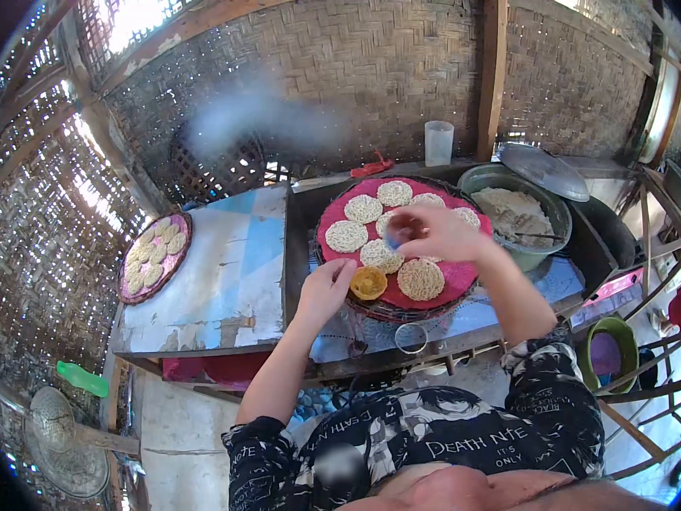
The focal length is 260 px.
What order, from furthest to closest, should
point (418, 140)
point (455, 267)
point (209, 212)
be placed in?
point (418, 140) > point (209, 212) > point (455, 267)

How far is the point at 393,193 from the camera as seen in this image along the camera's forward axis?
0.573 metres

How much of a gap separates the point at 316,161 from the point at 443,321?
725 mm

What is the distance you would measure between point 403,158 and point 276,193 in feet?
1.746

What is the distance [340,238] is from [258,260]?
227 millimetres

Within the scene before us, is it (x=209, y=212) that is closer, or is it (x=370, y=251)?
(x=370, y=251)

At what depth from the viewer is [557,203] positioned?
0.644 meters

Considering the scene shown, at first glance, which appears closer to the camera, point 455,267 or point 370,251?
point 455,267

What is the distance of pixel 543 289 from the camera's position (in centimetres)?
64.6

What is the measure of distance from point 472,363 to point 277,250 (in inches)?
46.39

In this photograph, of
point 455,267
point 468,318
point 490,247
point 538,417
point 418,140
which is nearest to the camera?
point 538,417

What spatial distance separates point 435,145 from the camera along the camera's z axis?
2.831 ft

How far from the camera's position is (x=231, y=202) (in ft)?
2.574

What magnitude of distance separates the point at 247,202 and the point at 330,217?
0.351 metres

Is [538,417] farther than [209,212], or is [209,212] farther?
[209,212]

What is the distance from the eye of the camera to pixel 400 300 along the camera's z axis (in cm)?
42.5

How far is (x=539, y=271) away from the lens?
690 mm

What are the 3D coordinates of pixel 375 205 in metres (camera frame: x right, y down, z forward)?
(0.075, -0.109, 0.564)

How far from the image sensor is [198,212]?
2.584 ft

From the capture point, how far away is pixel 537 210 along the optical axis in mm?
714

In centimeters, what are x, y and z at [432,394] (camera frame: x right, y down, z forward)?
(13.0, 20.0, 32.2)

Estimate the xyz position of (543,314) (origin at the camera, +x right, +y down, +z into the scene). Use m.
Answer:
(0.272, 0.080, 0.267)

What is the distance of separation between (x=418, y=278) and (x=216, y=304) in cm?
45.1
